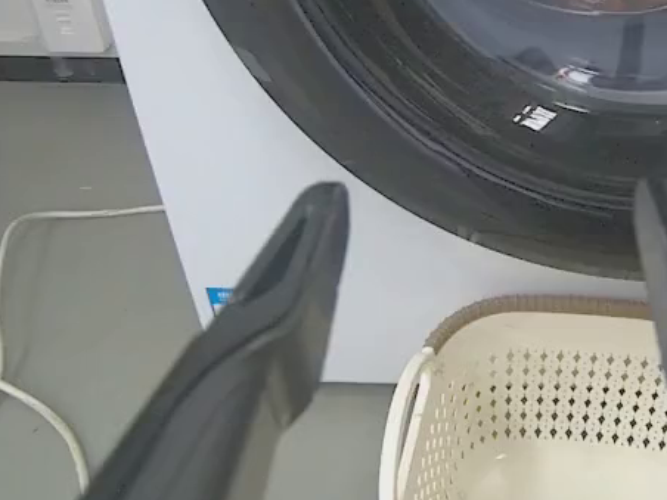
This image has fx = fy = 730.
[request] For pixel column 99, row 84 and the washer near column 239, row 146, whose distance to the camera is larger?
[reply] Pixel column 99, row 84.
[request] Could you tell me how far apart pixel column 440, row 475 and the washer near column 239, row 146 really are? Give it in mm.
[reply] Roughly 283 mm.
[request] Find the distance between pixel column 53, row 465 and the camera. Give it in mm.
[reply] Roughly 684 mm.
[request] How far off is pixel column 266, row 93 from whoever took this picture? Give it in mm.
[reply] Roughly 426 mm.
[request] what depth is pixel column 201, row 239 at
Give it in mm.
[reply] Roughly 562 mm.
